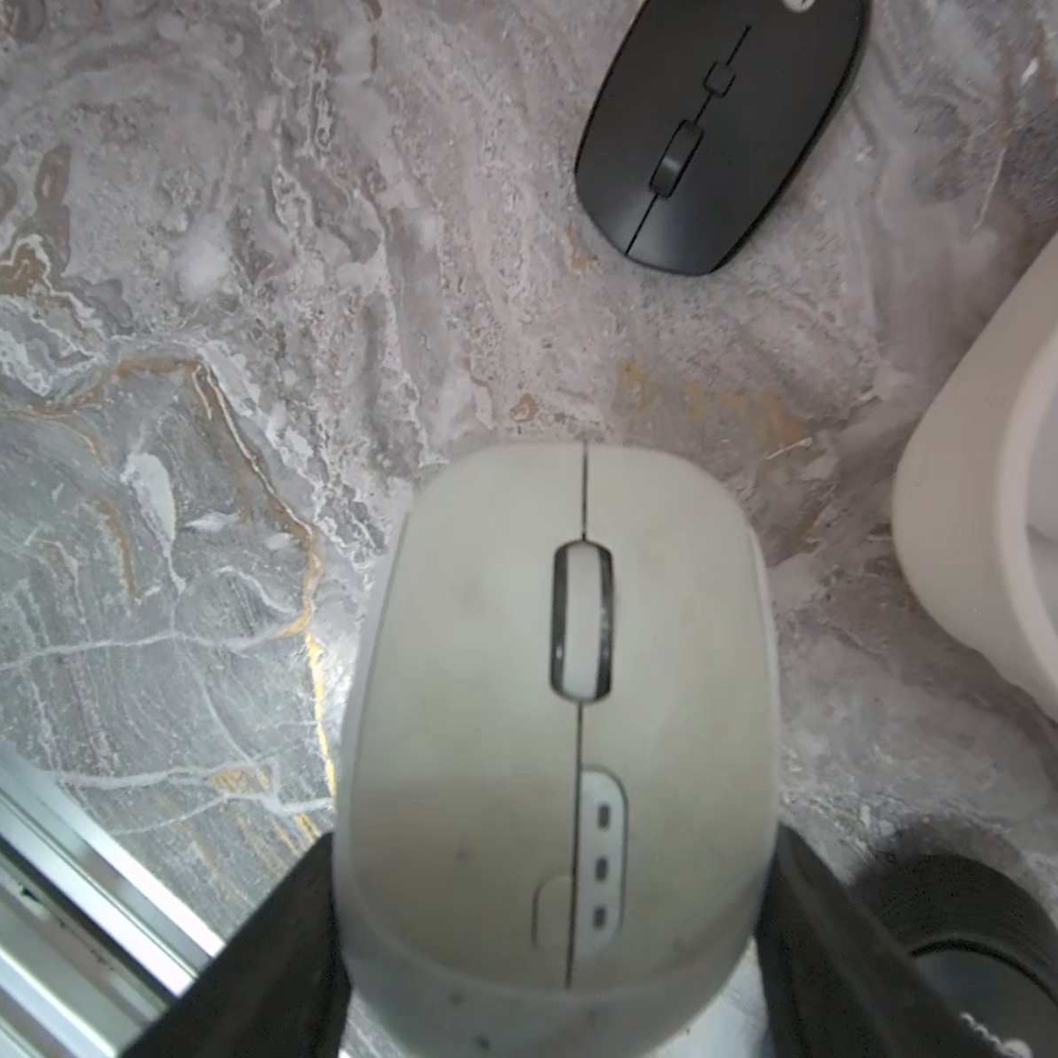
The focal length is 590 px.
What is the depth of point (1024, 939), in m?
0.152
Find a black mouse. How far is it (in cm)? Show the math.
Pixel: (732, 75)
Edges: (615, 59), (804, 157)
Apparent span = √((804 − 615)² + (157 − 59)²) = 213 px
Real span ≈ 6.0 cm
Depth = focal length × real span / apparent span = 590 × 6.0 / 213 = 16.6 cm
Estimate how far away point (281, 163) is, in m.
0.190
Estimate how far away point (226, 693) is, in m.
0.190
